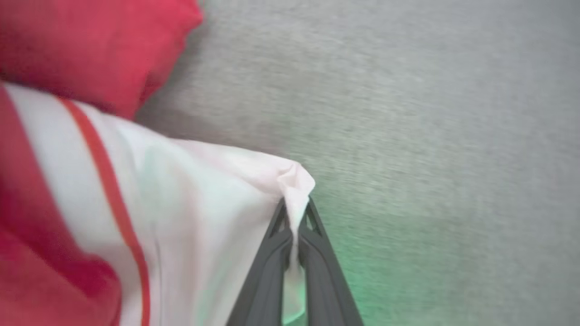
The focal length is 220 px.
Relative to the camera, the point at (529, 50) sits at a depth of 156 mm.
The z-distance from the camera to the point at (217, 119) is 115 mm.
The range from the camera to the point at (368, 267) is 109 mm.
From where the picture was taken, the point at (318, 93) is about 124 mm away.
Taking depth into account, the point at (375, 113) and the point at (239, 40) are 87 mm apart.
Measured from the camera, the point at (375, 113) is 125 mm away.
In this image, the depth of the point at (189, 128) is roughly 112 mm.
